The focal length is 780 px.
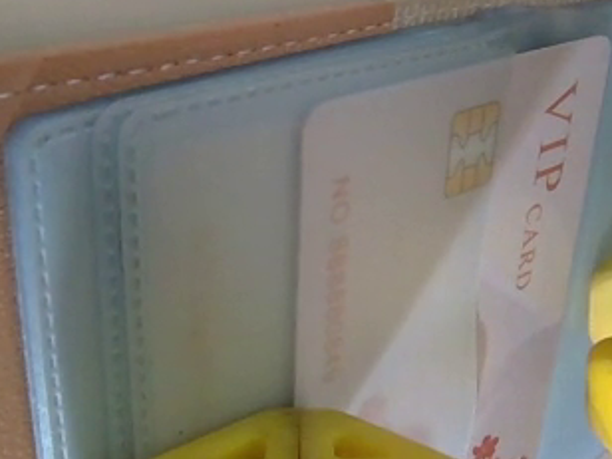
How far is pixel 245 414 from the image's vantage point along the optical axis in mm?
91

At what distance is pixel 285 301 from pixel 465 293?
3.2 cm

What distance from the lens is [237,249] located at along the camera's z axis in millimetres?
81

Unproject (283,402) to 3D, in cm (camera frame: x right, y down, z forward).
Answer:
(-0.3, 2.0, 9.5)

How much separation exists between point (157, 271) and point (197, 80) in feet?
0.06

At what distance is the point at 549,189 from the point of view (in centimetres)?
11.5

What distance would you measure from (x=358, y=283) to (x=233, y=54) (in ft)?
0.11

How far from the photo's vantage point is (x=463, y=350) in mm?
115

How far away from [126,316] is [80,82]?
0.02m

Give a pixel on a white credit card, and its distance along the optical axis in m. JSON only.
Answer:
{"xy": [446, 221], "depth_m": 0.101}

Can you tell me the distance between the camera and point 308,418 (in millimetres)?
89

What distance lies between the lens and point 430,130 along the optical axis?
0.09 metres

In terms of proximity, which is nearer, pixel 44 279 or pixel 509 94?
pixel 44 279

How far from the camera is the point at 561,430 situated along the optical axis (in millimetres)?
147

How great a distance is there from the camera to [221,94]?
0.07m

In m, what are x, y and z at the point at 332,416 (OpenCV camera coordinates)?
(0.003, 0.021, 0.090)

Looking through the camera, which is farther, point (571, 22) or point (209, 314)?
point (571, 22)
